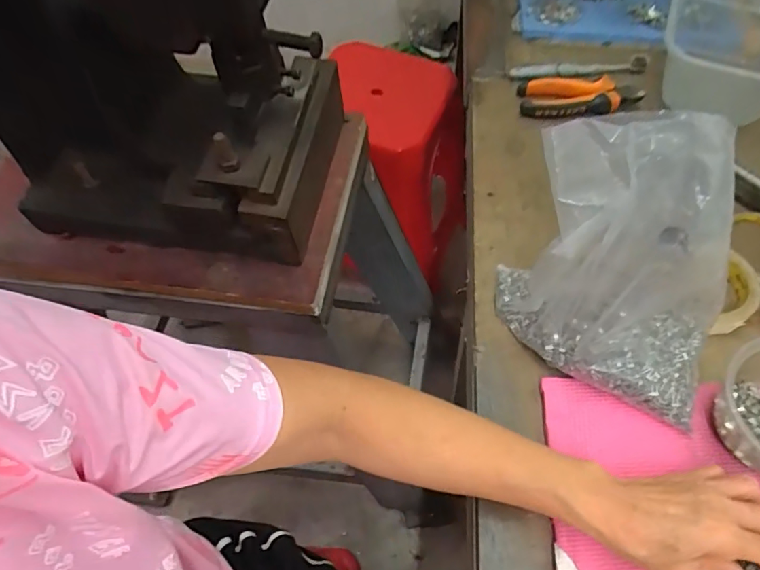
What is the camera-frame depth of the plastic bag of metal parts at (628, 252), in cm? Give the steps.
Edges: (669, 111), (669, 425)
Real size parallel to the image plane: about 24.1 cm
Size in pixels = 425 - 111 = 314 px
Focal length: about 500 px
Depth = focal length * real size / size in pixels = 500 * 24.1 / 314 = 38.4 cm
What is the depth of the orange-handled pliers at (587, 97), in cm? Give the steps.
Edges: (518, 99), (644, 94)
Real size parallel to the image plane: about 15.2 cm
Size in pixels = sqrt((644 - 518)^2 + (99 - 94)^2) = 126 px
Depth = focal length * real size / size in pixels = 500 * 15.2 / 126 = 60.3 cm
